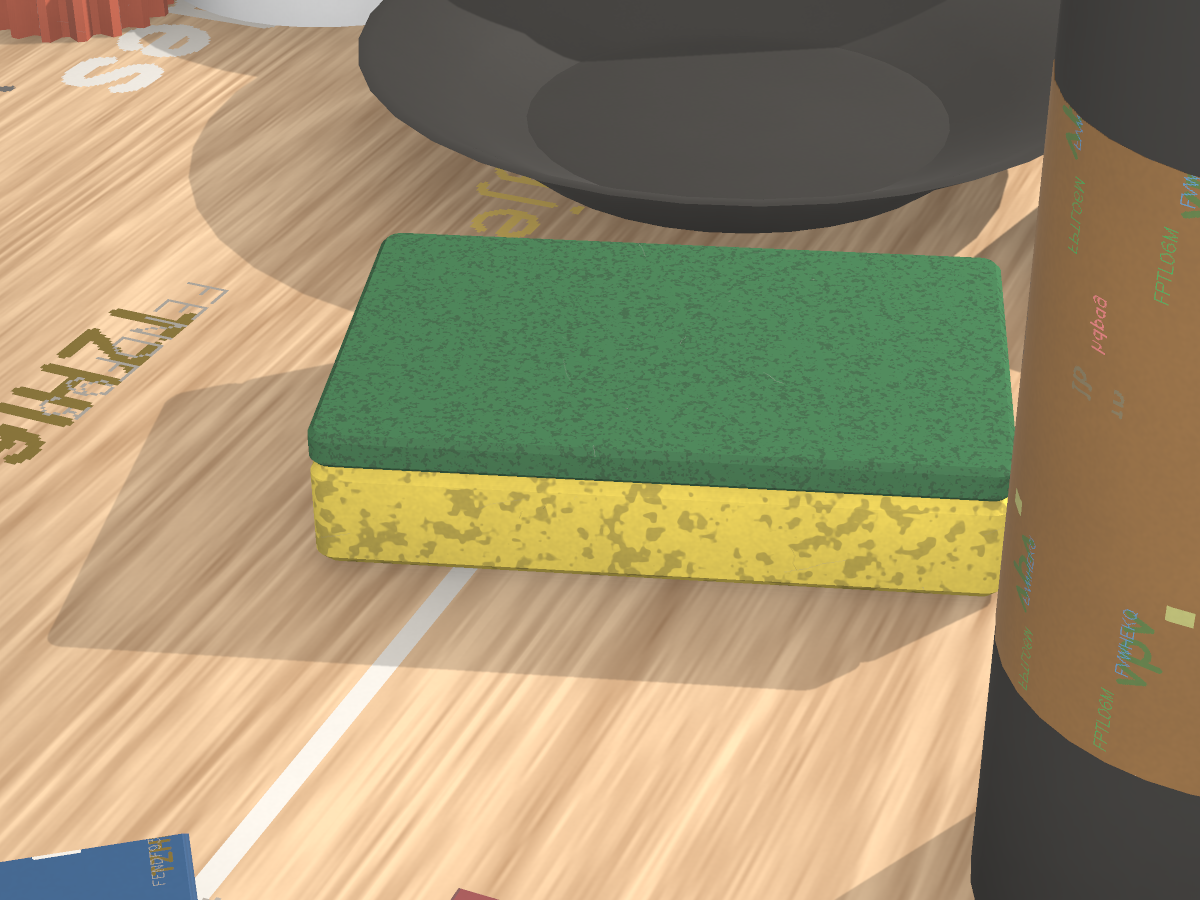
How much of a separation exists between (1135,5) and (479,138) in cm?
26.7

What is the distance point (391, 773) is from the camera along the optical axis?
335mm

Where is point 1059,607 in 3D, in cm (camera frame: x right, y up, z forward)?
(5.3, -1.8, 27.2)

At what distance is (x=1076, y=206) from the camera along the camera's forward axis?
0.822 ft

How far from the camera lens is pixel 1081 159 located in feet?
0.812

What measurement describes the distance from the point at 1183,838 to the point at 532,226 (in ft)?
0.792

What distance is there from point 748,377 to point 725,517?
2.7 cm

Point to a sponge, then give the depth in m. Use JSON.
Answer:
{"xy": [671, 414], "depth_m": 0.371}

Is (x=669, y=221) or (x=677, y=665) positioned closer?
(x=677, y=665)

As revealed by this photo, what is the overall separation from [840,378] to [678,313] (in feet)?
0.110

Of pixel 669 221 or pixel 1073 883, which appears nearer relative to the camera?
pixel 1073 883

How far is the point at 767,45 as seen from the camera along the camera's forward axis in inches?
21.72

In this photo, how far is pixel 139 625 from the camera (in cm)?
36.6

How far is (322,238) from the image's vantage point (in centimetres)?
47.7

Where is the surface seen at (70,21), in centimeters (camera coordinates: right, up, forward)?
(-12.7, 10.2, 56.5)

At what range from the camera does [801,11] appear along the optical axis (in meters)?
0.559

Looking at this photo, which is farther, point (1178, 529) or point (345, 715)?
point (345, 715)

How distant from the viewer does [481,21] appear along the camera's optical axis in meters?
0.539
